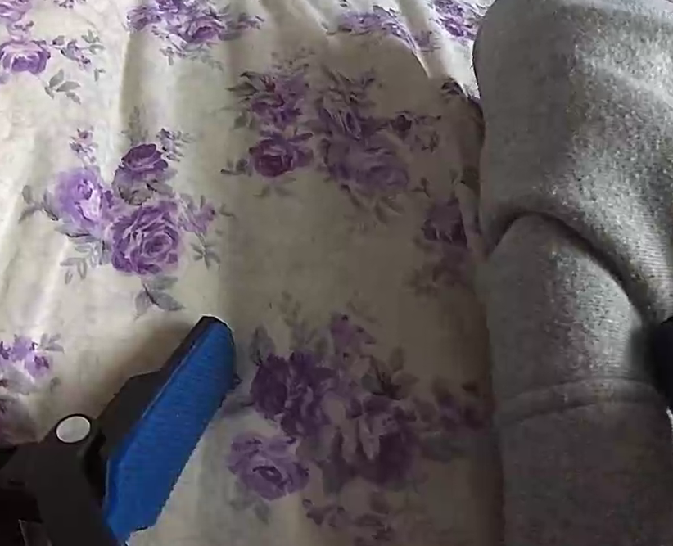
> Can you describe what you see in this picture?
A thick grey piece of clothing lies on cream fabric printed with purple roses, with a black and blue gripper finger at the lower left.
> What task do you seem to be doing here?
Probably folding or moving clothing
> Camera distance of the spot at pixel (236, 141)? Answer in centimetres. Answer in a sentence.
The depth of the spot at pixel (236, 141) is 15.3cm.
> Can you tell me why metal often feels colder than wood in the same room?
Metal conducts heat away from your skin faster than wood does.
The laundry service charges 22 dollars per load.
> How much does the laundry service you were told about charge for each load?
22 dollars
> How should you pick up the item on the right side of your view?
Pinch a fold of the fabric gently
